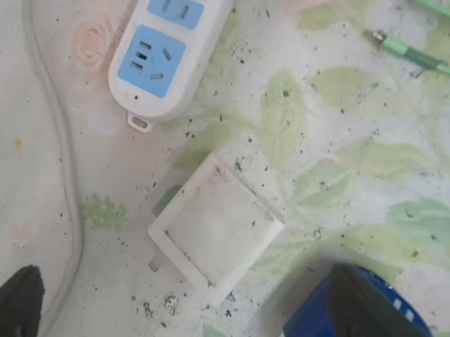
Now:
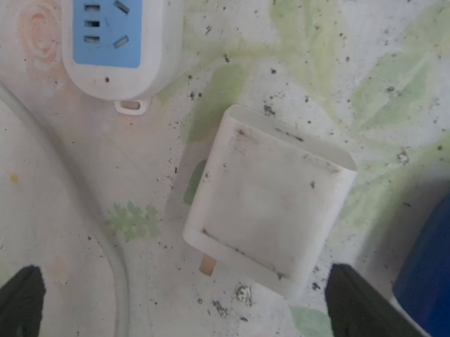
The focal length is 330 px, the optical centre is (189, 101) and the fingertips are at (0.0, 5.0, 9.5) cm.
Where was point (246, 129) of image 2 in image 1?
[222, 168]
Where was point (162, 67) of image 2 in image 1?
[178, 106]
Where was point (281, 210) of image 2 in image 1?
[226, 234]
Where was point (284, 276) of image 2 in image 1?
[212, 285]
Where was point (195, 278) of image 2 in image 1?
[136, 278]
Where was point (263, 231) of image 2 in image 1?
[209, 246]
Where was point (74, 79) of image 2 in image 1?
[111, 87]
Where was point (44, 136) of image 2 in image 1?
[62, 119]
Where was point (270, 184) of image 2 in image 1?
[225, 213]
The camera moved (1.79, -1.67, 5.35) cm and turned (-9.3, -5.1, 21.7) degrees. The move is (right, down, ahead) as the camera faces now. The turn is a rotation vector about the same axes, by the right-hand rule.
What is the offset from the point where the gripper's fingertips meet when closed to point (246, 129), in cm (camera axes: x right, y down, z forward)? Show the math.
Same point in image 1: (222, 168)
Lens distortion: small, but non-square pixels can throw off triangulation
Depth: about 13.2 cm
Right of the camera = (x - centre x) * depth / focal length = (246 - 189) * 13.2 / 330 = 2.3 cm
Down from the camera = (y - centre y) * depth / focal length = (129 - 101) * 13.2 / 330 = 1.1 cm
From the fingertips = (right, down, depth) - fingertips = (2.3, 1.1, 13.2) - (0.0, 5.0, 9.5) = (2.3, -3.9, 3.7) cm
Between the fingers? no
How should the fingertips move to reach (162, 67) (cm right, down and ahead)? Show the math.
Same point in image 1: (178, 106)
Lens distortion: small
Without the rotation = (178, 106) rotated by (9.3, 5.1, -21.7) degrees = (199, 52)
Shift in x = 199 - 162 = 37 px
Pixels from centre = 199 - 189 = 10 px
Depth = (focal length * move right - pixels from centre * move ahead) / shift = (330 * 1.79 - 10 * 5.35) / 37 = (590.7 - 53.5) / 37 = 537.2 / 37 = 14.5 cm
Right of the camera = (x - centre x) * depth / focal length = (162 - 189) * 14.5 / 330 = -1.2 cm
Down from the camera = (y - centre y) * depth / focal length = (67 - 101) * 14.5 / 330 = -1.5 cm
From the fingertips = (right, down, depth) - fingertips = (-1.2, -1.5, 14.5) - (0.0, 5.0, 9.5) = (-1.2, -6.5, 5.0) cm
Between the fingers? no
